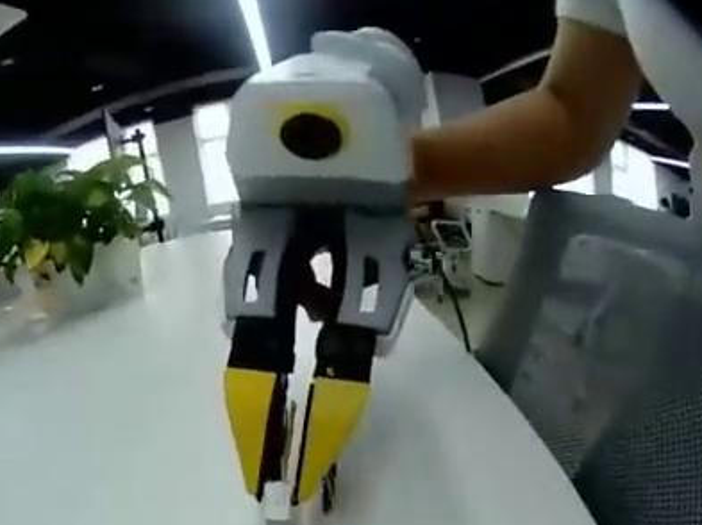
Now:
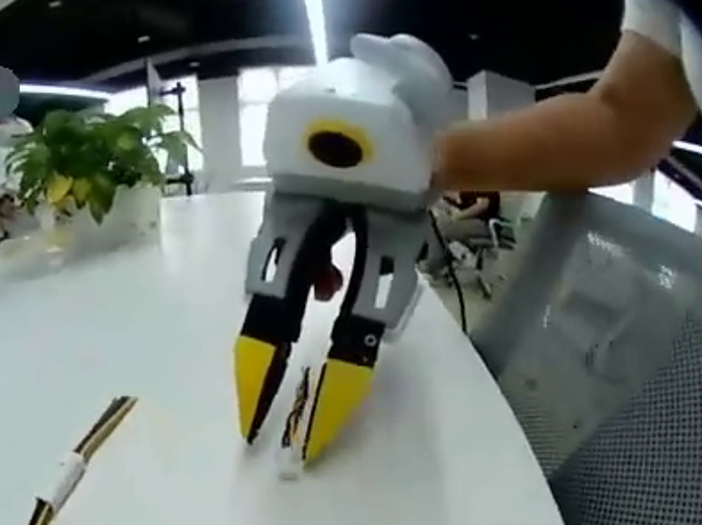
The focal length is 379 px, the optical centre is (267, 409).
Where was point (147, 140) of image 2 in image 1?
[118, 193]
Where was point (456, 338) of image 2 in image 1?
[462, 359]
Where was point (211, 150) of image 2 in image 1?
[176, 194]
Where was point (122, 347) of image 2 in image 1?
[130, 418]
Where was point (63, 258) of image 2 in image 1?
[48, 323]
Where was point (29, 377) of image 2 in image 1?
[39, 460]
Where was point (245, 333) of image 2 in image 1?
moved
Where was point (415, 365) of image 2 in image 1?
[430, 396]
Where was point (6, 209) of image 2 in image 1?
out of view
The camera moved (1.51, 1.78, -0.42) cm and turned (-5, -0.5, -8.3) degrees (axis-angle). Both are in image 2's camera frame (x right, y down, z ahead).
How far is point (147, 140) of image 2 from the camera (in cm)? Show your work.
Match in image 1: (118, 193)
Lens distortion: too large to triangulate
Depth by eye: about 55.4 cm
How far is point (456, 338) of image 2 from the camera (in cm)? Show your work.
Match in image 1: (462, 359)
Lens distortion: too large to triangulate
Depth by eye: about 30.2 cm
